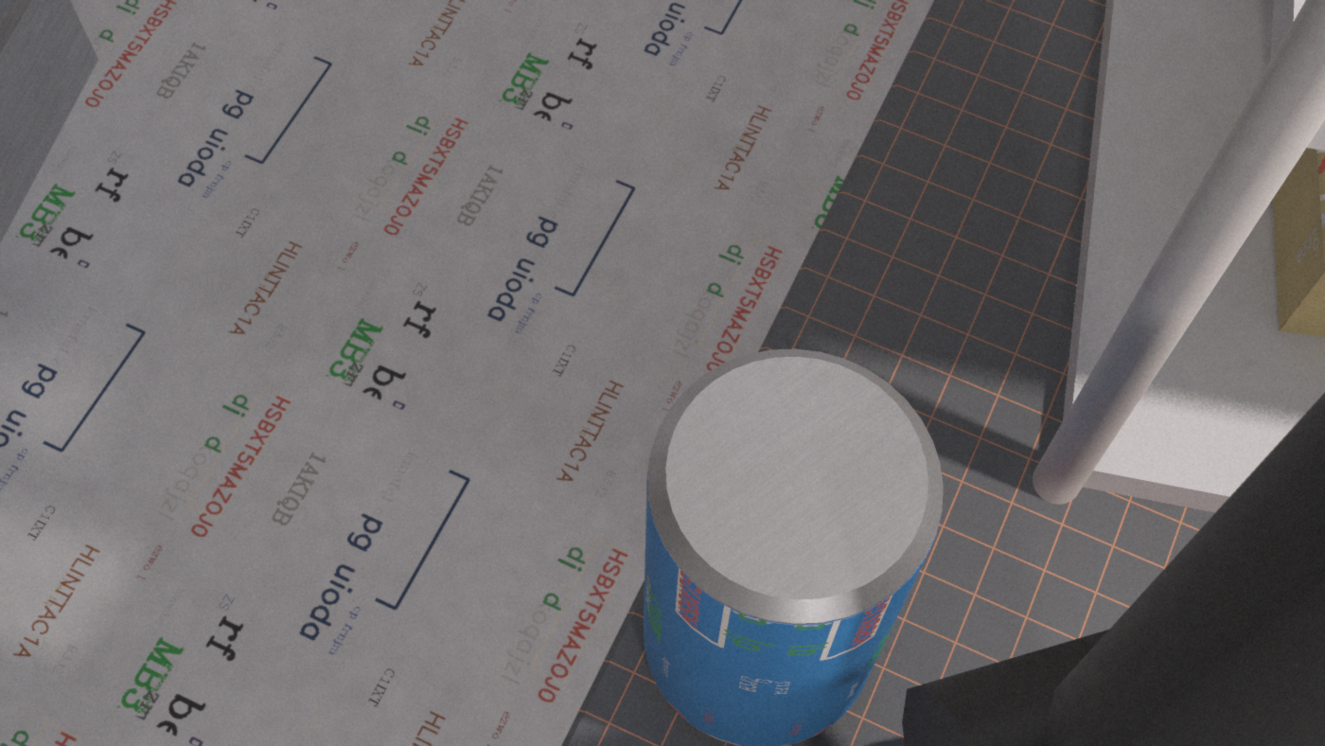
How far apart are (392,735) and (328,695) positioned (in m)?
0.055

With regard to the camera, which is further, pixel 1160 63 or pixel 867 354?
pixel 1160 63

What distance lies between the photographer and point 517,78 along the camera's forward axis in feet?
4.558

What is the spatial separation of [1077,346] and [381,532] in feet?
2.600

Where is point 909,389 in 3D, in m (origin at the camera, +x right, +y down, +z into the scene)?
(0.076, 0.005, 0.503)

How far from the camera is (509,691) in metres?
1.154

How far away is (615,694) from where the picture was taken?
0.459 metres

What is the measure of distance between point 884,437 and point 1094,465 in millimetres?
126

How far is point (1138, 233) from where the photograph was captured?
20.27 inches

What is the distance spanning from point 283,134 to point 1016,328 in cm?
96.7

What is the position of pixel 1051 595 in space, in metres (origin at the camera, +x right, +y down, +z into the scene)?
(0.114, 0.065, 0.475)

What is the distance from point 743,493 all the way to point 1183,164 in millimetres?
247

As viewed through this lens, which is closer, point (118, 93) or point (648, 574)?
point (648, 574)

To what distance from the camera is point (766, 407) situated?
14.37 inches

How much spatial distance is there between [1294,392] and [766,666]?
0.211m

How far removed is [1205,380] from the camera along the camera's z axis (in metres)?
0.492

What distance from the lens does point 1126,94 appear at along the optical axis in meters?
0.539

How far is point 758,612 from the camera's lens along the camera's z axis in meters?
0.347

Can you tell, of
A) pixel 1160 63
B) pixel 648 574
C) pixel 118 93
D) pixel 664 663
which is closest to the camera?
pixel 648 574

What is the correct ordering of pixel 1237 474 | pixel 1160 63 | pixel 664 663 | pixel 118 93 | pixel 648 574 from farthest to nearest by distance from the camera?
pixel 118 93 > pixel 1160 63 > pixel 1237 474 > pixel 664 663 > pixel 648 574

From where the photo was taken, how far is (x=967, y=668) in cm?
46.4

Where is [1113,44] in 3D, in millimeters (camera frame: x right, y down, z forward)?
(152, -111, 548)
